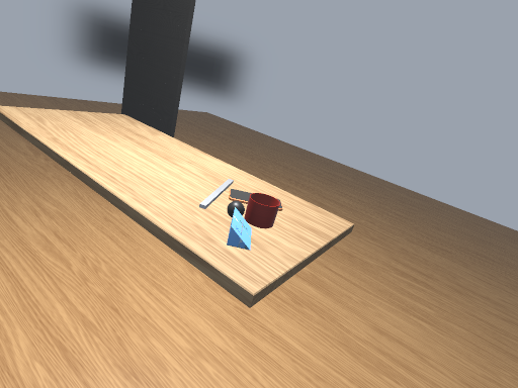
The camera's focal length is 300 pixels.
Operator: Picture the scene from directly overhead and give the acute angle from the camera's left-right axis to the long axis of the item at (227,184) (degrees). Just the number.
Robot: 78
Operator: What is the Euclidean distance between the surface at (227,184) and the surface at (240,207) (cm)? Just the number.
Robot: 21
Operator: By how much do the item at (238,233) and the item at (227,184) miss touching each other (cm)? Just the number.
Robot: 8
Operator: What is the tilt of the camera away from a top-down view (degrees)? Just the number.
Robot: 70
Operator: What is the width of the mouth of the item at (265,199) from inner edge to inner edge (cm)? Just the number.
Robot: 7
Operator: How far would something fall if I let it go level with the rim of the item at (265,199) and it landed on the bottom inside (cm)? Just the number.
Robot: 6
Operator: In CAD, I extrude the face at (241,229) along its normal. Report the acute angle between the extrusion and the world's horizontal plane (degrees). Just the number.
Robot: 48
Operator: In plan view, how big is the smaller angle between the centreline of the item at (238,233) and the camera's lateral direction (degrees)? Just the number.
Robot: 90
